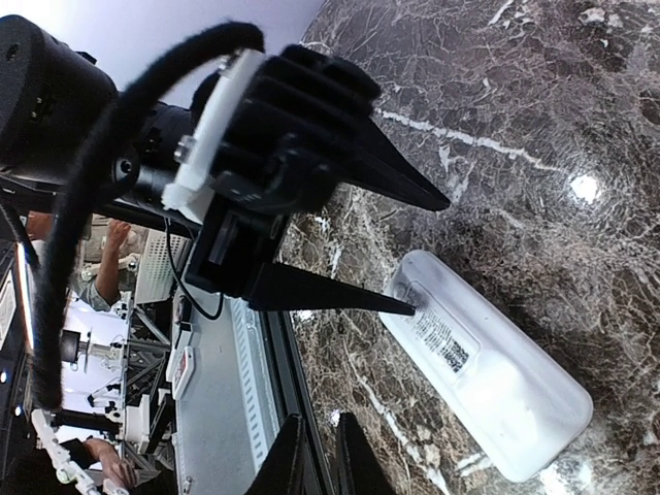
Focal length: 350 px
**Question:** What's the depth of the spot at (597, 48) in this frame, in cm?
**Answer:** Maybe 12.3 centimetres.

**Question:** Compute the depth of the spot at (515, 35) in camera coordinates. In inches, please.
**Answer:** About 6.7 inches from the camera.

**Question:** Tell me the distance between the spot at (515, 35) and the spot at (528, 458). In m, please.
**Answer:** Approximately 0.229 metres.

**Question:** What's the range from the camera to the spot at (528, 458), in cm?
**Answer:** Estimated at 10.4 centimetres.

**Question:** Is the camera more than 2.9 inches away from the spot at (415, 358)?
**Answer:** yes

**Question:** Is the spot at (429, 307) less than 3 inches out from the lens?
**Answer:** no

